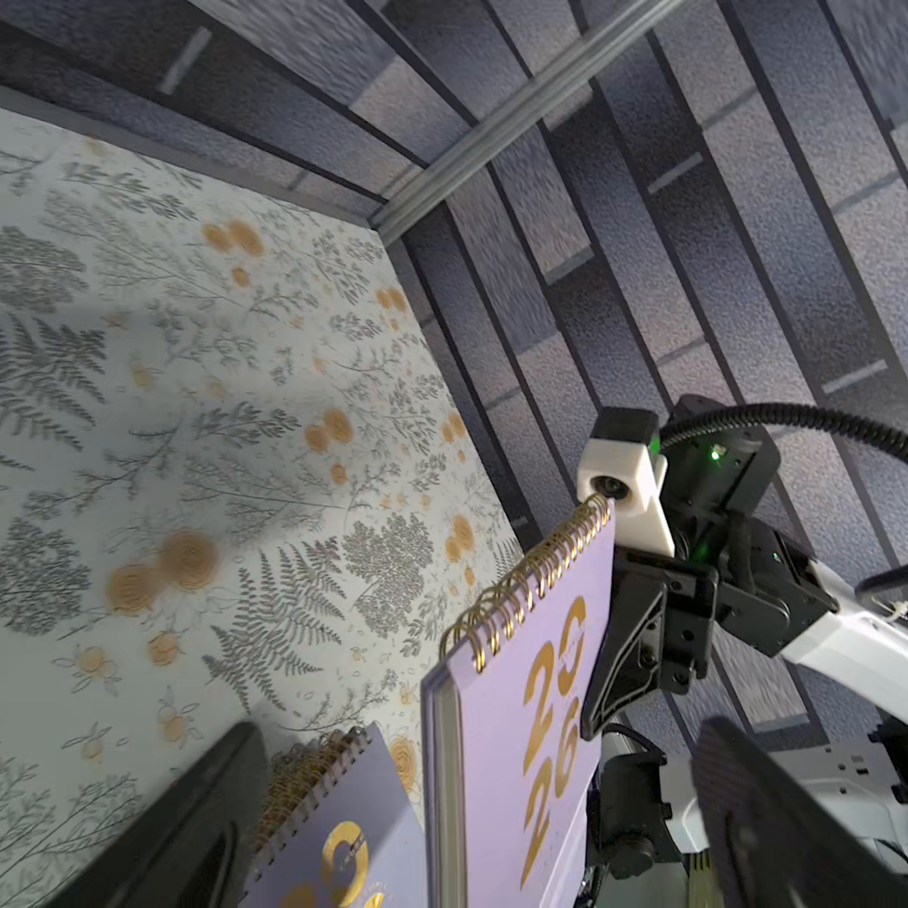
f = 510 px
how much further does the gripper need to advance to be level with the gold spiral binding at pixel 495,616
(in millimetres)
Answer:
approx. 46 millimeters
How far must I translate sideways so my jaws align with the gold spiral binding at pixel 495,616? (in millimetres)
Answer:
right by 6 millimeters
